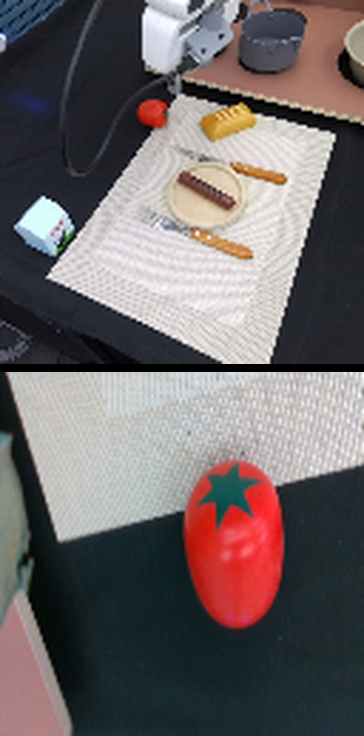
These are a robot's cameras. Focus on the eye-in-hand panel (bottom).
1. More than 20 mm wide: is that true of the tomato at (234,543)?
yes
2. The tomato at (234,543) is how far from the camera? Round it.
About 6 in from the camera.
